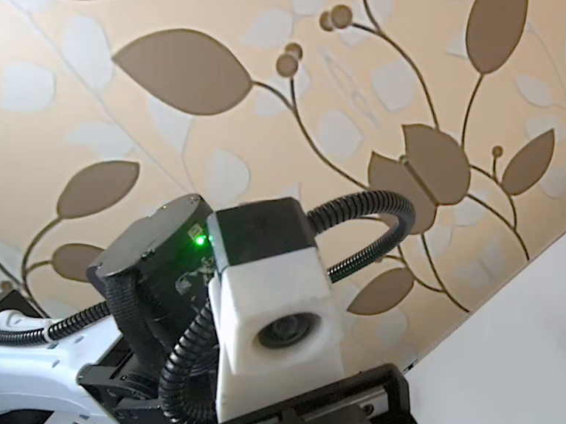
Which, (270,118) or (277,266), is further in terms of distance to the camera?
(270,118)

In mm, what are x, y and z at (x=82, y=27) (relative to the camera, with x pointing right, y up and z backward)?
(-218, 200, -679)

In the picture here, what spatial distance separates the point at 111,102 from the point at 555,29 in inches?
23.32

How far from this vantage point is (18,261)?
0.766 meters

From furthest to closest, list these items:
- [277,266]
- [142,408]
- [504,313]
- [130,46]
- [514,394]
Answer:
[130,46] → [504,313] → [514,394] → [142,408] → [277,266]

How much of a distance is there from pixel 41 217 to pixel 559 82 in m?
0.720

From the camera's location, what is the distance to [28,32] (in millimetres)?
685

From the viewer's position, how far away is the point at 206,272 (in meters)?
0.255

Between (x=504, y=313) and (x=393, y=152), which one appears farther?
(x=393, y=152)

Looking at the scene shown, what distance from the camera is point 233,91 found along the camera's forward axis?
68.6 centimetres

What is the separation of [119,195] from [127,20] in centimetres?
20.3

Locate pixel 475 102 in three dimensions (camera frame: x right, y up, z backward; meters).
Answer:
(0.274, 0.149, -0.668)

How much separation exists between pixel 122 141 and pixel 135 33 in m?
0.125

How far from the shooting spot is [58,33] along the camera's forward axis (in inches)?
26.89

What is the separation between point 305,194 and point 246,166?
0.085m

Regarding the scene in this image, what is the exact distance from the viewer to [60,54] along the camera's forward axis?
2.261ft

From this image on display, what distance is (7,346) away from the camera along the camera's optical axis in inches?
17.29

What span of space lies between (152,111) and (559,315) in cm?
56.1

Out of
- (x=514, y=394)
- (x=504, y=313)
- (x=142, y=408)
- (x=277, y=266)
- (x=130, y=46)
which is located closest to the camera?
(x=277, y=266)

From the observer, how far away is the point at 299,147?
27.54 inches

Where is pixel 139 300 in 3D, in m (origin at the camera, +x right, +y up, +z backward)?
(-0.062, -0.040, -0.261)

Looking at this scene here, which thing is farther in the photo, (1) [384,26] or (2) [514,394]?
(1) [384,26]

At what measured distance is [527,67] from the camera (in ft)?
2.133
